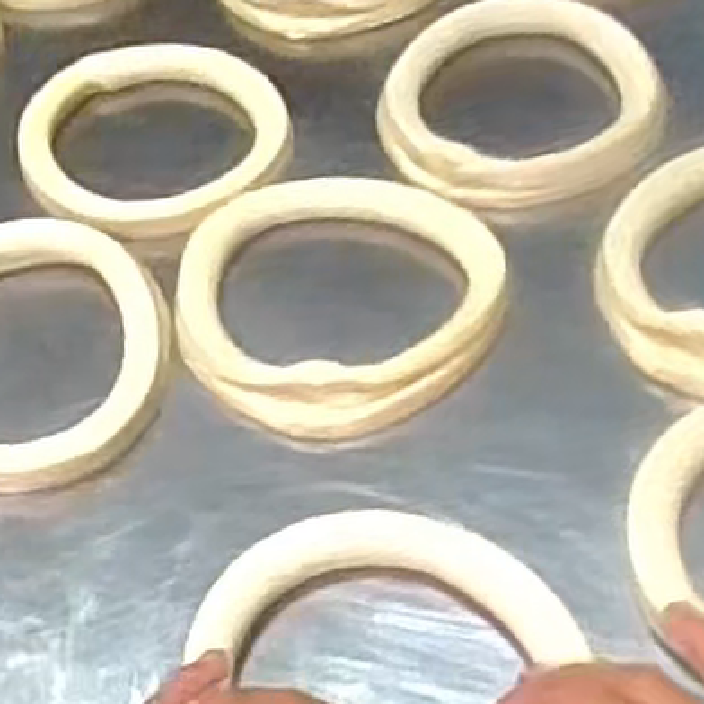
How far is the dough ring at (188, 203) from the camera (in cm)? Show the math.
Opposite edges: (15, 141), (293, 141)
Real size: about 14.7 cm
Apparent size = 293 - 15 = 278 px
Focal length: about 1420 px
Distance = focal length * real size / apparent size = 1420 * 14.7 / 278 = 75.1 cm
